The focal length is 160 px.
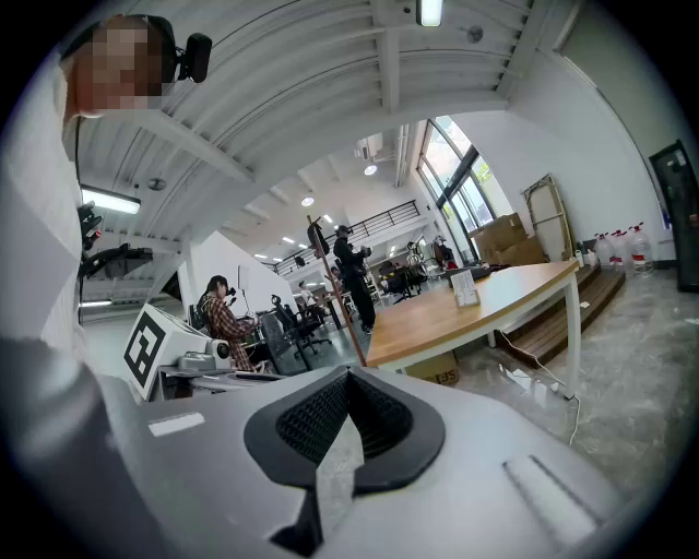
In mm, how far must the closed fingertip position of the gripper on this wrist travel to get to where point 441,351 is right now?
495

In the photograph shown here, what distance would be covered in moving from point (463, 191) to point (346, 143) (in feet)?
13.487

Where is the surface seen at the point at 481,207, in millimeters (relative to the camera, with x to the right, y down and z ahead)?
(3453, -1934, 3450)

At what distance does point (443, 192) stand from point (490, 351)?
5.261 m

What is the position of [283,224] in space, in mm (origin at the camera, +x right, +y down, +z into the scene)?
(-2574, -2223, 5978)

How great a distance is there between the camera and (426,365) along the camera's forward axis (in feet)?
3.584

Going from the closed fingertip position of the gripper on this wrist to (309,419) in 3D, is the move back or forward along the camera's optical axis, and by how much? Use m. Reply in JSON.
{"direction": "back", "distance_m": 0.041}

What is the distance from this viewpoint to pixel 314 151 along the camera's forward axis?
1592 millimetres

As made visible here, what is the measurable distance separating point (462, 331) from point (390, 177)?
700.7 centimetres

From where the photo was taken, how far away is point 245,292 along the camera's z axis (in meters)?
2.461

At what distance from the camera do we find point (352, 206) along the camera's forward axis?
616.5cm

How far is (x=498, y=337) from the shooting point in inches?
45.47

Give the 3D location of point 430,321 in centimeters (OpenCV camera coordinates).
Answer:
(34.2, 16.9, 64.4)

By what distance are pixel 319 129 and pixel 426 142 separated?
15.446 ft

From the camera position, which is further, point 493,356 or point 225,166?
point 225,166

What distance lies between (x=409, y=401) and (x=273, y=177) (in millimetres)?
2322

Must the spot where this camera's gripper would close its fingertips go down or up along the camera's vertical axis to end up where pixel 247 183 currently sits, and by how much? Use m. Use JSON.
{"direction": "up", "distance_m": 1.262}

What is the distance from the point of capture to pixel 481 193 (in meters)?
3.150

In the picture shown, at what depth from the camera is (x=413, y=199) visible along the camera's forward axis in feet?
19.322

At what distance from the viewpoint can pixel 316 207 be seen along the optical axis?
609.3 cm

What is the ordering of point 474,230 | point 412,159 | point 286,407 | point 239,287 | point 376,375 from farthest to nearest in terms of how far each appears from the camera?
point 412,159
point 474,230
point 239,287
point 376,375
point 286,407

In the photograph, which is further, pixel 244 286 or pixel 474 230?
pixel 474 230

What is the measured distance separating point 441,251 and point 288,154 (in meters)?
5.643

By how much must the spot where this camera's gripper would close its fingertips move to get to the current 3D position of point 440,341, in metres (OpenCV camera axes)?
(0.292, 0.134, 0.356)

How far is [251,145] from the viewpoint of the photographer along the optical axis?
1358 mm

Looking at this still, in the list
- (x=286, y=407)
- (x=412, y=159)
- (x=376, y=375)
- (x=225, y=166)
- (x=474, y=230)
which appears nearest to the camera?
(x=286, y=407)

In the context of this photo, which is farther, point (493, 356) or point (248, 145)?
point (248, 145)
